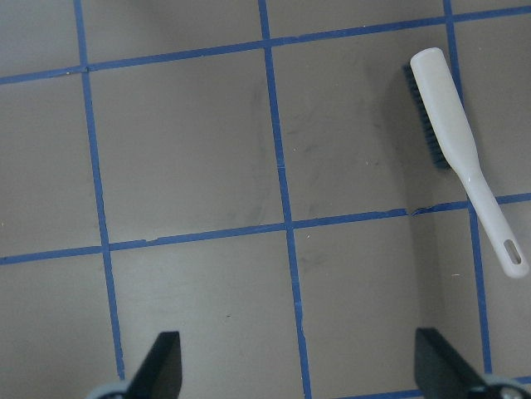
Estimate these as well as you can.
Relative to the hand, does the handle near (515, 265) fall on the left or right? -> right
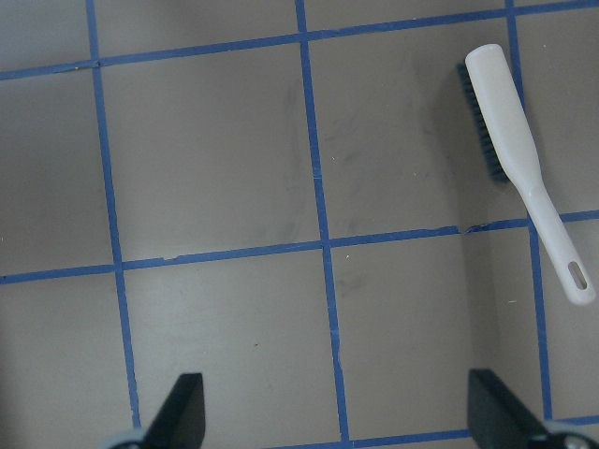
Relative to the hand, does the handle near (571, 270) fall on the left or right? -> right
